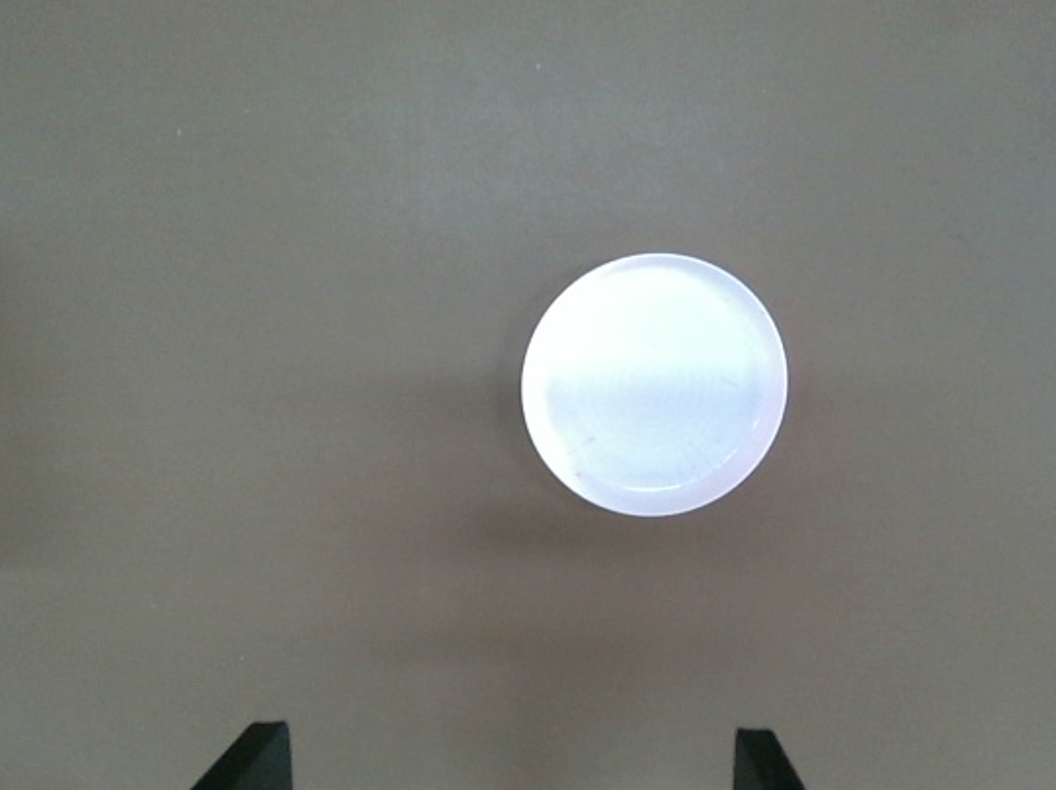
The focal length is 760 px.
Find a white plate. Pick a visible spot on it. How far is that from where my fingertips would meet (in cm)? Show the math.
Where the fingertips would meet: pixel (519, 746), depth: about 16.4 cm
White plate: pixel (652, 379), depth: about 54.1 cm
Forward = object depth - fingertip depth = 54.1 - 16.4 = 37.7 cm
Right of the fingertips: about 7.1 cm
Down from the fingertips: about -12.6 cm
Distance = sqrt(forward^2 + right^2 + down^2) = sqrt(37.7^2 + 7.1^2 + (-12.6)^2) = 40.4 cm
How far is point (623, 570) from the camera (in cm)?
58.5
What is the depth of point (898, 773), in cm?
63.8
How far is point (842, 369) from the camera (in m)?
0.543
